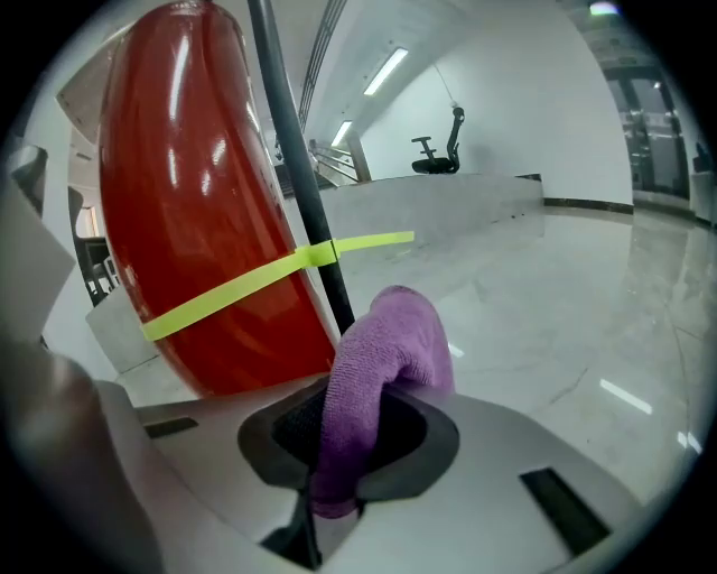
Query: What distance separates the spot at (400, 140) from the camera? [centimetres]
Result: Depth: 257.6 cm.
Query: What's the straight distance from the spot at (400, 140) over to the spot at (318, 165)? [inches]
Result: ~77.7 in
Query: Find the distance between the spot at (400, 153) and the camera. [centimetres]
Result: Roughly 274.1 cm.
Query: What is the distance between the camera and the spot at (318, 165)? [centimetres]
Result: The camera is 349.4 cm from the spot at (318, 165).
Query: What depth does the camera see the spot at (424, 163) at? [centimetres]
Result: The camera is 173.6 cm from the spot at (424, 163).
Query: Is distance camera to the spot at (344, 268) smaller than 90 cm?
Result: yes
